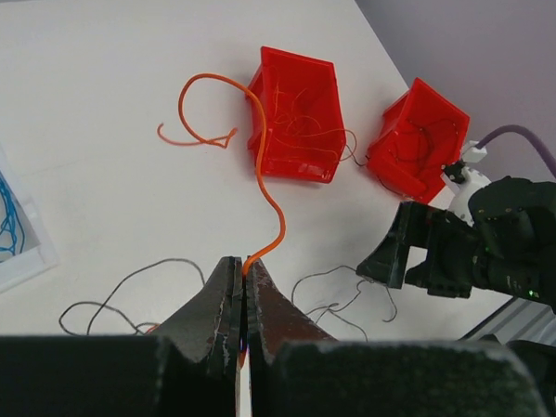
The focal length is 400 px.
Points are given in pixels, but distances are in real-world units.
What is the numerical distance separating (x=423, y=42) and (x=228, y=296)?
0.834 metres

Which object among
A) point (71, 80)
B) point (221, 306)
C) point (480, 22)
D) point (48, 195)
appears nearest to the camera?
point (221, 306)

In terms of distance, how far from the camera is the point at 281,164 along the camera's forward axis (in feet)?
1.842

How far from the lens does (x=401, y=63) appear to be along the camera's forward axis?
851mm

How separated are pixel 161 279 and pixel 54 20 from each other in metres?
0.396

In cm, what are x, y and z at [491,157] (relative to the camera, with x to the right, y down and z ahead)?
(39.3, -9.4, 77.1)

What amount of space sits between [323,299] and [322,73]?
33.5 cm

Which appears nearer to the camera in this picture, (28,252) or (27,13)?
(28,252)

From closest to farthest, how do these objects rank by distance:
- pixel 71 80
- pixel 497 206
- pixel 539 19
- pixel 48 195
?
pixel 497 206
pixel 48 195
pixel 71 80
pixel 539 19

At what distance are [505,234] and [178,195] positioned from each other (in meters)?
0.372

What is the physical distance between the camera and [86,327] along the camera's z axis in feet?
1.403

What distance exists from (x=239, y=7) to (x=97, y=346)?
75.6 centimetres

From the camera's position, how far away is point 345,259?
597 mm

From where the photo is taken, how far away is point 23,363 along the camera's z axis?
3.0cm

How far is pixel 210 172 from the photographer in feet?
1.836

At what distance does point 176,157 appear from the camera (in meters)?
0.547

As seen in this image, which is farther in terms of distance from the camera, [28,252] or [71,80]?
[71,80]

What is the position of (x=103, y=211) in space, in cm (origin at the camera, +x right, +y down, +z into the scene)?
(-21.5, 0.3, 48.1)

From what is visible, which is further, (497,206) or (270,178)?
(270,178)

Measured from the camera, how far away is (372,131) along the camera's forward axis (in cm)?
71.7

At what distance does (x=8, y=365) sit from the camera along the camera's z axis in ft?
0.099

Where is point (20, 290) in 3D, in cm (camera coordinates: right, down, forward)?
(-28.0, 8.9, 41.4)

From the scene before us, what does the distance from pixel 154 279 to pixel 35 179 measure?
0.185 meters
